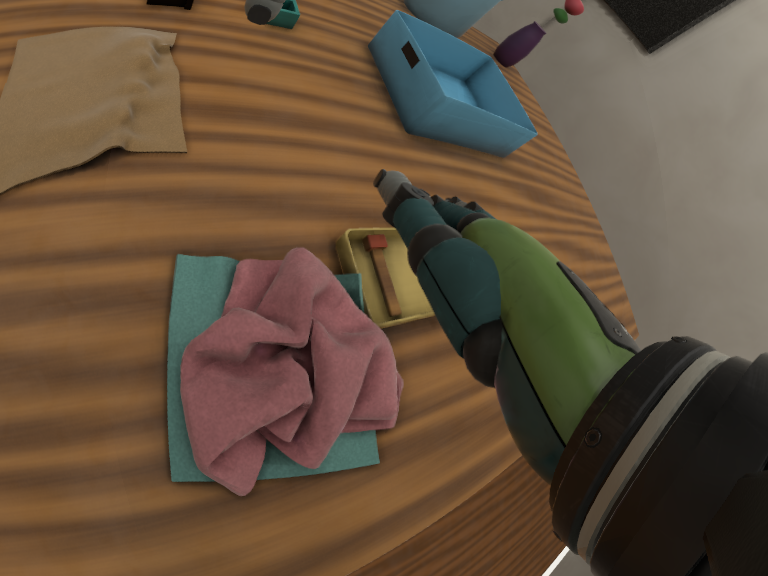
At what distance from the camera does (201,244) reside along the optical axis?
314 mm

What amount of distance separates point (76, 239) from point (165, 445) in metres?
0.197

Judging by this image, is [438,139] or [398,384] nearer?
[398,384]

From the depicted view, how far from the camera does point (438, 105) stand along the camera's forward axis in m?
0.499

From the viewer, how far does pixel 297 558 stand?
26.0cm

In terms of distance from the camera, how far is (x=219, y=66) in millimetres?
389

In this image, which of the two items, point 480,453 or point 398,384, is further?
point 480,453

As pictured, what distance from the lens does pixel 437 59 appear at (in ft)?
2.243

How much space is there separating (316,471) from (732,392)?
0.323 m

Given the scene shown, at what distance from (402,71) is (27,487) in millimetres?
718

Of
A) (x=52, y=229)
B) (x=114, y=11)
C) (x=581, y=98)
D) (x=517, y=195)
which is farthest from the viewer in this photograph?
(x=581, y=98)

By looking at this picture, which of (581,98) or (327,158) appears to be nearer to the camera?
(327,158)

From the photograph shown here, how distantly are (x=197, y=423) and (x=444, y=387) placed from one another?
11.44 inches

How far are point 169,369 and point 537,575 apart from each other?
2.024 meters

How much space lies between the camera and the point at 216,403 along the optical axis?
0.227 m

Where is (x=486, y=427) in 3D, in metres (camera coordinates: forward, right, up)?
(0.443, 0.135, -0.184)

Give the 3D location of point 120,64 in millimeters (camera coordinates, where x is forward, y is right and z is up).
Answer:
(291, -311, 264)

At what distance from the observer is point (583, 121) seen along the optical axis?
1.447 meters

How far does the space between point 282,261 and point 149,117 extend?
0.229 meters

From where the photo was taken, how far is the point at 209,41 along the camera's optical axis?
15.40 inches

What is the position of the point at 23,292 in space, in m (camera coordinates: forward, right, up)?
(0.199, -0.304, -0.004)

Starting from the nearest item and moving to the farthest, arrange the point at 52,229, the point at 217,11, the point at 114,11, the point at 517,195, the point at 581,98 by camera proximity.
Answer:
1. the point at 52,229
2. the point at 114,11
3. the point at 217,11
4. the point at 517,195
5. the point at 581,98

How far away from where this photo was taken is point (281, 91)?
435 mm
